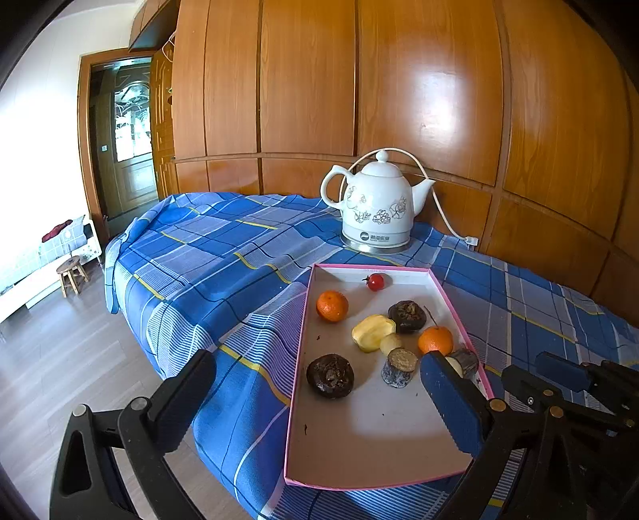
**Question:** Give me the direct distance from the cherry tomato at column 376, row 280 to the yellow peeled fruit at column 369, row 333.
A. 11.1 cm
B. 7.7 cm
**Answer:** A

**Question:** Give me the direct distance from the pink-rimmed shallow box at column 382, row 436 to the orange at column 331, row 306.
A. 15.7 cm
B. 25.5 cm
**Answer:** A

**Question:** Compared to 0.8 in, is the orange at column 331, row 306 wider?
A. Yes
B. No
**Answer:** A

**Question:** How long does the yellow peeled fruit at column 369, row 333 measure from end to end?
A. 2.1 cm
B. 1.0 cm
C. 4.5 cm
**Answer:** C

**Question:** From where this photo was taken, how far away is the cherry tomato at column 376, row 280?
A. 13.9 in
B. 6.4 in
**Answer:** A

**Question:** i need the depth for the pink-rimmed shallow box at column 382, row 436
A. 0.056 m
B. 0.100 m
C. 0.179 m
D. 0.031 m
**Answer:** C

